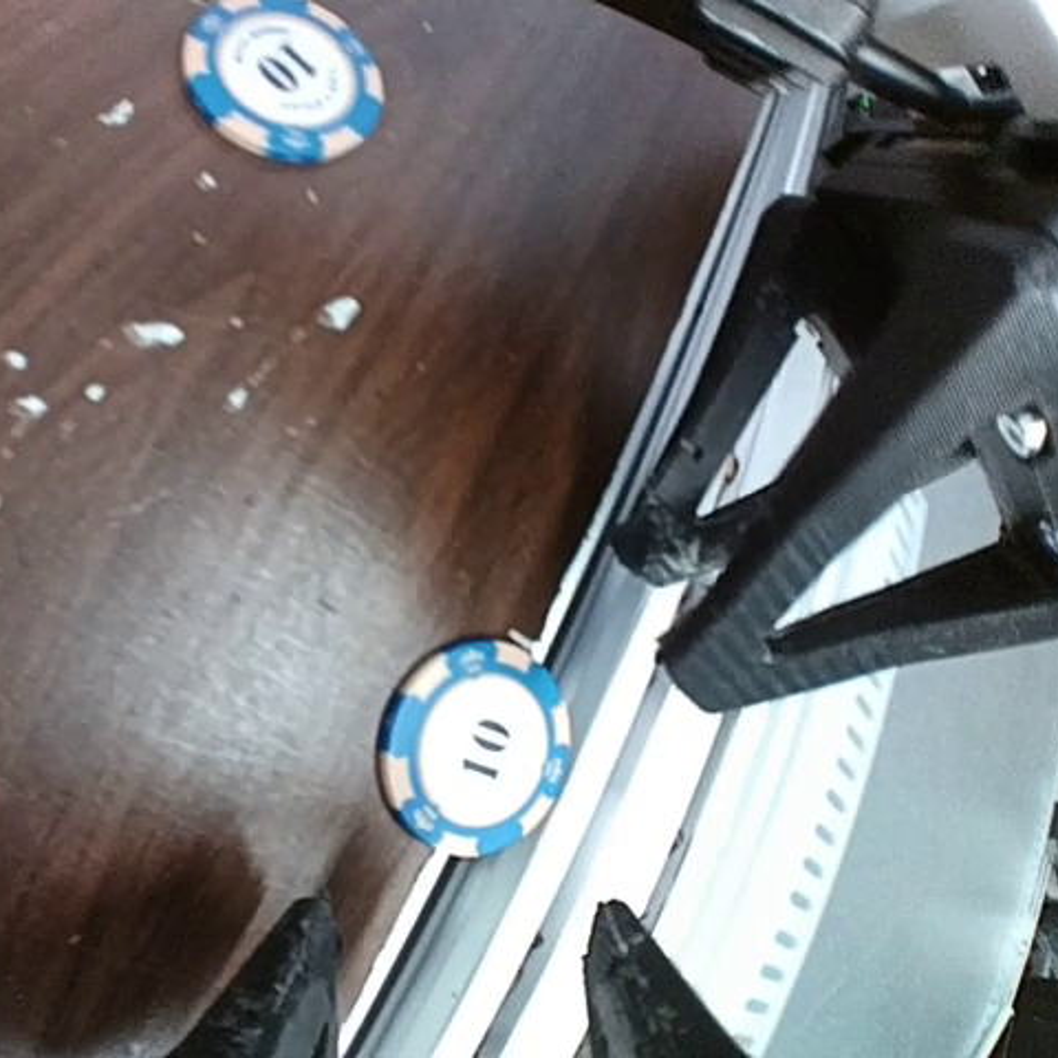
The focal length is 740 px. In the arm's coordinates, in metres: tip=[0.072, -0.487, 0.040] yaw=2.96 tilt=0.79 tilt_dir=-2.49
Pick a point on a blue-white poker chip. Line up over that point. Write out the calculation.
Blue-white poker chip: pixel (281, 76)
Going straight down, the gripper lands at: (362, 878)
Gap right in the picture ≈ -0.026 m
Gap up in the picture ≈ 0.143 m
Picture right, in the arm's axes = (cos(yaw), sin(yaw)) = (cos(2.96), sin(2.96)) = (-0.984, 0.181)
Picture up, in the arm's axes = (-sin(yaw), cos(yaw)) = (-0.181, -0.984)
Move = gap right × picture right + gap up × picture up = -0.026 × (-0.984, 0.181) + 0.143 × (-0.181, -0.984) = (0.000, -0.145) m
Target = tip + move = (0.072, -0.487) + (0.000, -0.145) = (0.072, -0.632) m
Length of the move = √(0.000² + (-0.145)²) = 0.145 m
Lined up already (within 0.02 m)? 0.145 ≥ 0.02, so no
